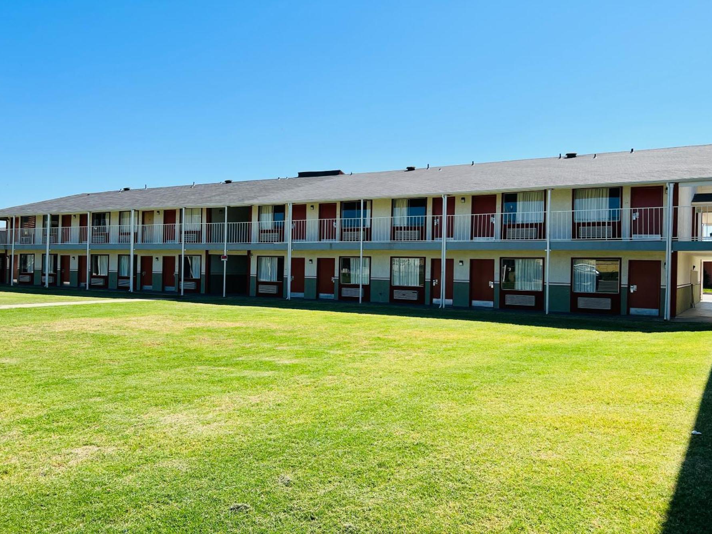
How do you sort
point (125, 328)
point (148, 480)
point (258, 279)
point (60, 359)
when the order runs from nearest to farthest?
point (148, 480) < point (60, 359) < point (125, 328) < point (258, 279)

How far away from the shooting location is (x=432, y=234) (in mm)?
23305

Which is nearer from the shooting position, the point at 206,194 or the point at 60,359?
the point at 60,359

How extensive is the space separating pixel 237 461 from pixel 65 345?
24.3 ft

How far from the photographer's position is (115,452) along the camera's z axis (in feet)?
15.4

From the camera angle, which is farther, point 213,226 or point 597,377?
point 213,226

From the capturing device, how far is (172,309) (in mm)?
18910

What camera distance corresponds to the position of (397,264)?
24.5 metres

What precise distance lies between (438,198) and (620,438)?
19.1 metres

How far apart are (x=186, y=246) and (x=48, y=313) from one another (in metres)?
12.0

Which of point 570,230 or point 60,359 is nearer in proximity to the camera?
point 60,359

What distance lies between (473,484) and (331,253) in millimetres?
22199

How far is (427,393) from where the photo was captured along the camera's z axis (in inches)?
261

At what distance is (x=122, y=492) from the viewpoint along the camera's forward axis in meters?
3.93

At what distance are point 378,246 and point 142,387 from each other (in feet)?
55.0

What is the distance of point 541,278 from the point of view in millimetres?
21218

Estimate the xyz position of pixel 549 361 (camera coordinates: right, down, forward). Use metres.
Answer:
(3.26, 1.58, 8.98)

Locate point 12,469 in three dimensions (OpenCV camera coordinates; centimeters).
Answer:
(-272, 160, 436)

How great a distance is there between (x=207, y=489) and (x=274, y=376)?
3734mm

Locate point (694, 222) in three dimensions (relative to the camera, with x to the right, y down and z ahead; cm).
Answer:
(1424, -185, 2233)

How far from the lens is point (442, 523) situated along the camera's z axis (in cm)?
345

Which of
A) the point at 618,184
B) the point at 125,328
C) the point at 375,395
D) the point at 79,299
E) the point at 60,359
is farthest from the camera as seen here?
the point at 79,299

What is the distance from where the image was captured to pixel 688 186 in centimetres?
1947
